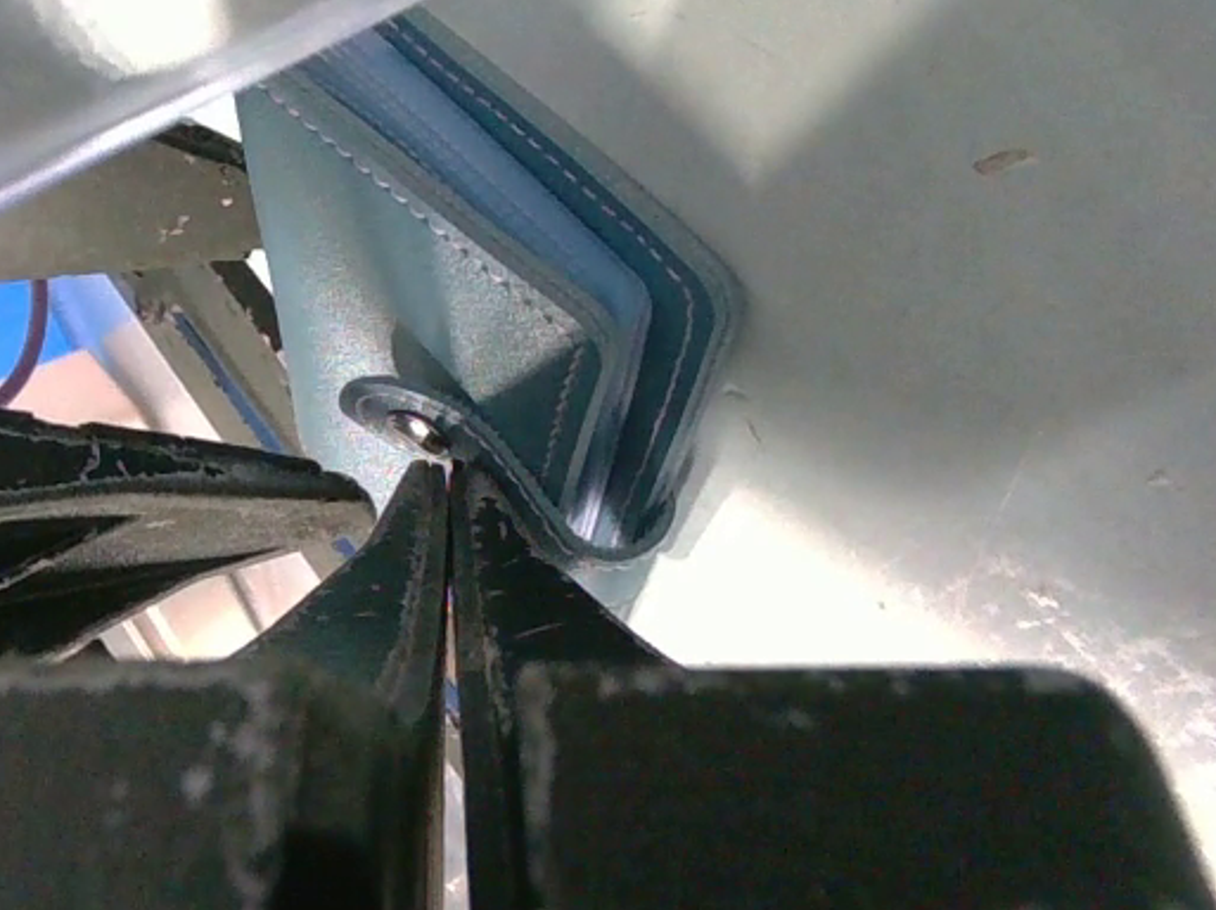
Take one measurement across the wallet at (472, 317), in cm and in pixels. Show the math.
Real span ≈ 7.1 cm
Opposite edges: (243, 133), (677, 482)
Span in pixels = sqrt((677 - 243)^2 + (482 - 133)^2) = 557 px
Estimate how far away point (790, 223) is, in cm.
9.1
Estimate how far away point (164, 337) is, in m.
0.342
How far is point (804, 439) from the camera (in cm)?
10.5
